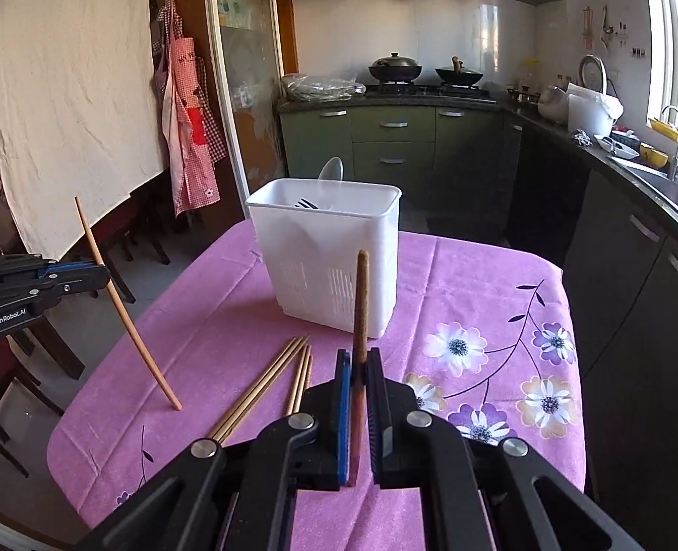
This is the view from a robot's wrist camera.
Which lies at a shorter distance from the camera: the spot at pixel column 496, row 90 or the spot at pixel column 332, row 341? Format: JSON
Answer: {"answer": "spot at pixel column 332, row 341"}
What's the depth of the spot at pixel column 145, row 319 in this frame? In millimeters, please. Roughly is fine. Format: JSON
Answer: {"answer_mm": 404}
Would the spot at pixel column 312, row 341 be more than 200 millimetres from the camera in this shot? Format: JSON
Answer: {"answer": true}
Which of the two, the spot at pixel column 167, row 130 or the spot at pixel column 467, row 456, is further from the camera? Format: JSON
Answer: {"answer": "spot at pixel column 167, row 130"}
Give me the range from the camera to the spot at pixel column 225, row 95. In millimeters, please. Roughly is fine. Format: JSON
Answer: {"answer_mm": 1033}
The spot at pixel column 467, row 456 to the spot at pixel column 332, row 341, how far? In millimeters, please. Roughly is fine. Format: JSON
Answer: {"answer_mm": 289}
